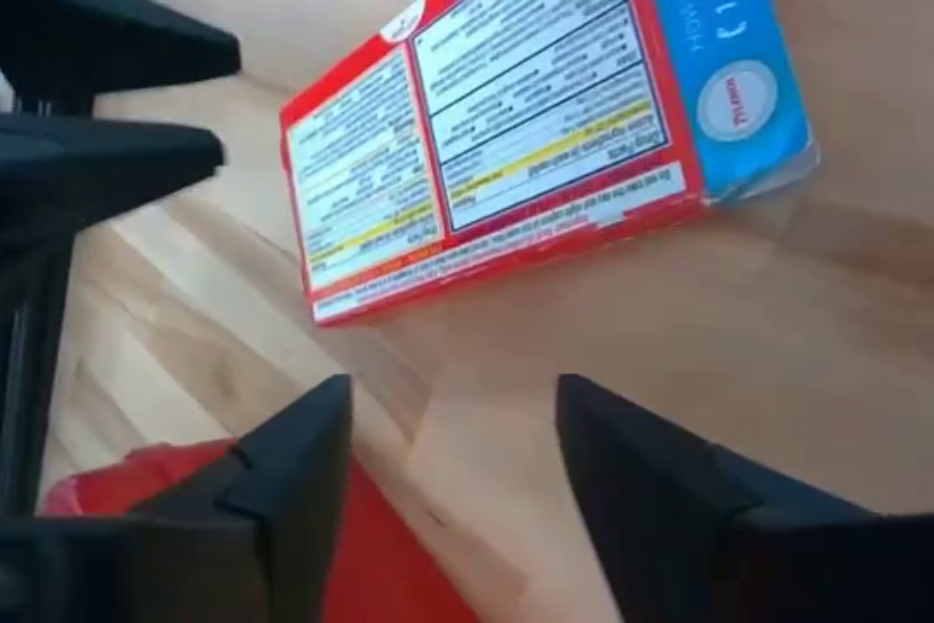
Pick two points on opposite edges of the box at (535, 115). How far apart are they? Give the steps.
Real span ≈ 14.4 cm
Edges: (291, 188), (782, 42)
Apparent span = sqrt((782 - 291)^2 + (188 - 42)^2) = 512 px
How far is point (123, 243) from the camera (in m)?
0.32
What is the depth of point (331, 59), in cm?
20.9
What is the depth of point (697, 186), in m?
0.12
